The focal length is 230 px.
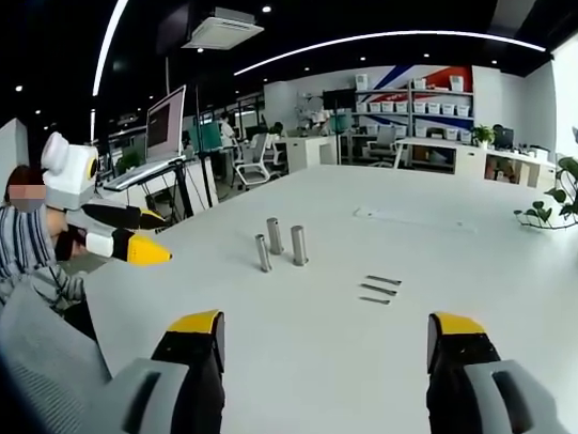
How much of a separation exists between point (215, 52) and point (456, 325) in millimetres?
4975

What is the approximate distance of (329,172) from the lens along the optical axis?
99.4cm

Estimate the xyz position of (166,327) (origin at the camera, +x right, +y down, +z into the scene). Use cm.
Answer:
(-17.5, 15.1, 25.3)

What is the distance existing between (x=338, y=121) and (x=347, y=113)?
1445 millimetres

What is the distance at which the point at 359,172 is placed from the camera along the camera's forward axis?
956mm

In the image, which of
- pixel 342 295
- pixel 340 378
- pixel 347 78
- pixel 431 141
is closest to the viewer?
pixel 340 378

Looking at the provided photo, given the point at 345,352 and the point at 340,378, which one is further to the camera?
the point at 345,352

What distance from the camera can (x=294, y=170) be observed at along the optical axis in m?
3.70

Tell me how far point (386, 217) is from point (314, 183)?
0.40 meters

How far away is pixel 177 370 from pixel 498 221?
25.82 inches

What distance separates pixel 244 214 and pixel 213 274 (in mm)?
275

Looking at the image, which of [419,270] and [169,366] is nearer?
[169,366]

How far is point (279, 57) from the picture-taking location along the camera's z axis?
393.0 cm

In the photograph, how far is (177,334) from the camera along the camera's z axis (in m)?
0.11

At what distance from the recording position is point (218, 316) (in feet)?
0.45

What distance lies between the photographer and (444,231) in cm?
39.7

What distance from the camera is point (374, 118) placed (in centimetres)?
480.0

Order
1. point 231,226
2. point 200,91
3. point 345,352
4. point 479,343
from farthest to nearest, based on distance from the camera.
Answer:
point 200,91 > point 231,226 > point 345,352 > point 479,343

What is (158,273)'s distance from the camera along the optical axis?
382 mm

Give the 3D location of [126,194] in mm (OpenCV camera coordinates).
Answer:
(-1388, -187, 1545)

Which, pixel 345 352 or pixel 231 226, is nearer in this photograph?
pixel 345 352

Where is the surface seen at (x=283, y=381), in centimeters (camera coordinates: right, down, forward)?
(-1.0, 16.2, 18.0)

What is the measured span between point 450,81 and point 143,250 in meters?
5.68
